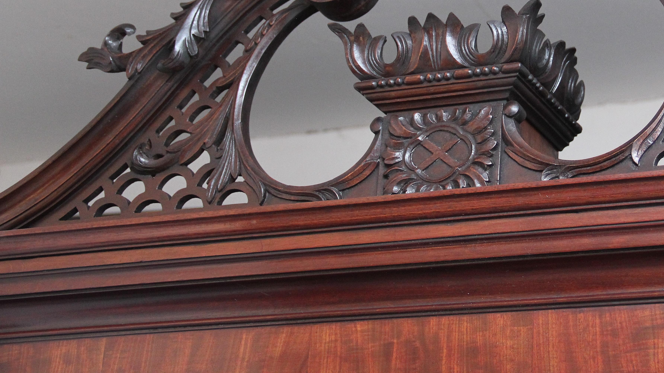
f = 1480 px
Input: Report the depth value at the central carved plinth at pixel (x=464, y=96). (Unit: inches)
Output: Its depth is about 55.7 inches.
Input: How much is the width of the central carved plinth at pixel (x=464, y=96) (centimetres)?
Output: Maybe 16.4 centimetres.
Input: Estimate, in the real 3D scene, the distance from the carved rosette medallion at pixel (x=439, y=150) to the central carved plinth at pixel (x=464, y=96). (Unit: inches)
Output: Just about 2.3 inches.
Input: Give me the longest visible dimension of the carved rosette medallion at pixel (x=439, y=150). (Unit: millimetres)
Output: About 105 millimetres, I think.
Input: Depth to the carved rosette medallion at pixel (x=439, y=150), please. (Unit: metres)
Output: It's roughly 1.397 metres from the lens.
